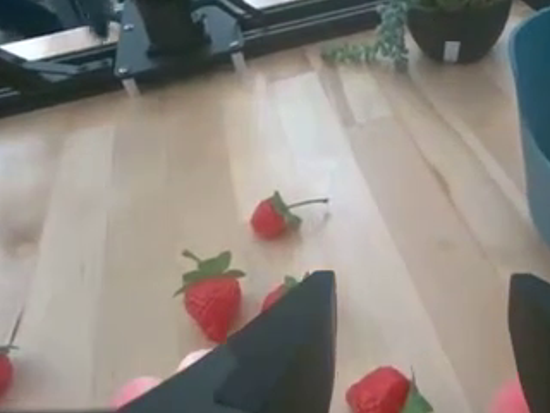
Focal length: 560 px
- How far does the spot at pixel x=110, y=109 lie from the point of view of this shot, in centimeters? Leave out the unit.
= 56.7
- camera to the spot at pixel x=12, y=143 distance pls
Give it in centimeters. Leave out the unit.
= 55.3
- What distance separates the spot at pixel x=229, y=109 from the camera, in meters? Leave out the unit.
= 0.518
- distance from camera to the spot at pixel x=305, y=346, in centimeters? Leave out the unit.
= 7.4
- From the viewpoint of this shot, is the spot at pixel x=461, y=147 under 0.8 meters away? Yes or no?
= yes
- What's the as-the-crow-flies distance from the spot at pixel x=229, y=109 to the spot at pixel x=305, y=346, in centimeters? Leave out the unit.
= 45.9
